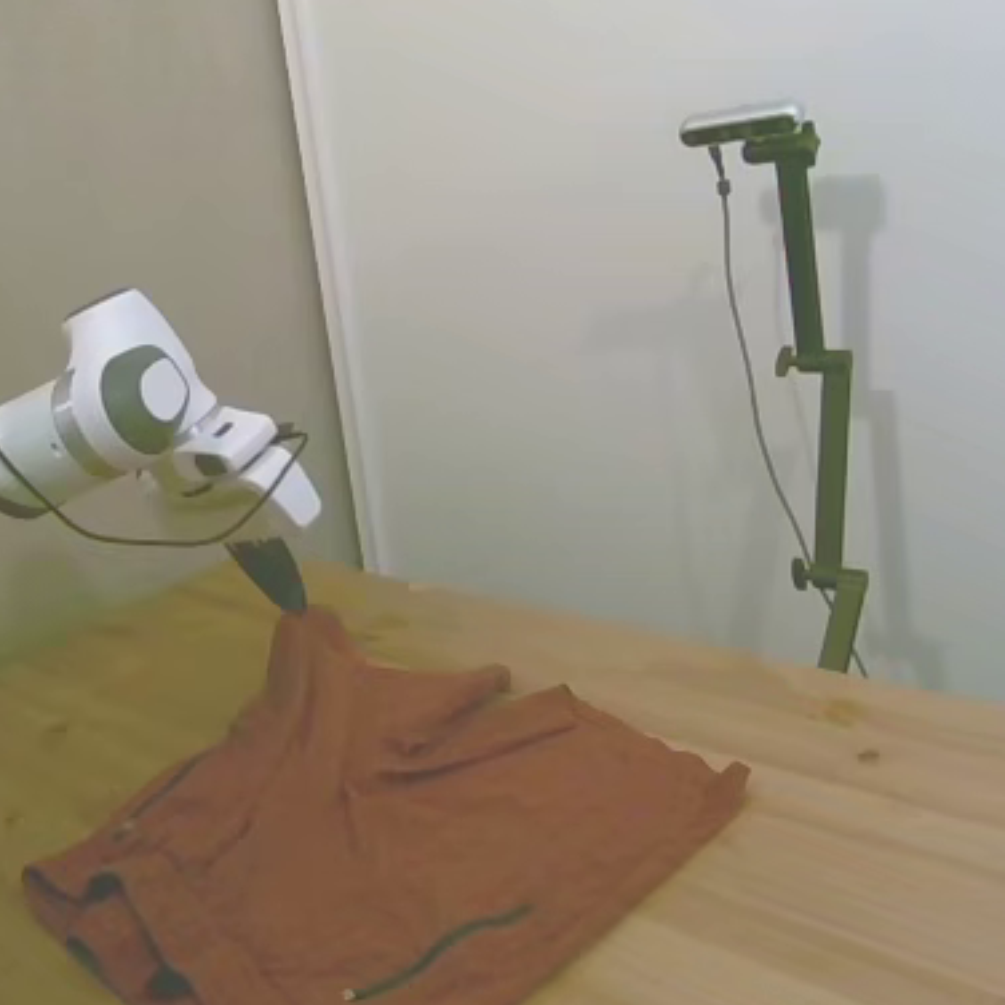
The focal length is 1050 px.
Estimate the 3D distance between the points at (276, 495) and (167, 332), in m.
0.17
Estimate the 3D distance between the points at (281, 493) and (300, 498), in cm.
2.0
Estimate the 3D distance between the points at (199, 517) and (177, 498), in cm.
2.8
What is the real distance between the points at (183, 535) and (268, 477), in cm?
17.0
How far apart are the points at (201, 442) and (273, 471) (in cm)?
6.9
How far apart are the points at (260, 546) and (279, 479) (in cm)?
9.9
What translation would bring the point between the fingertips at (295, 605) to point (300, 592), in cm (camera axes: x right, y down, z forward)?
0.6, -1.4, -1.0
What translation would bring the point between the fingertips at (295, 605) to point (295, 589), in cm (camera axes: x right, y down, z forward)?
0.2, -1.8, -1.6
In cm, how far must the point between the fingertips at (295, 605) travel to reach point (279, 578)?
4.7
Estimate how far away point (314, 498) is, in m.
0.93
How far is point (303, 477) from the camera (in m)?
0.93
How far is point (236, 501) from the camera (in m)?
0.95
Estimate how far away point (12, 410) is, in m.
0.85
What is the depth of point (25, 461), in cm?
83.2
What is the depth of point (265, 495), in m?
0.90
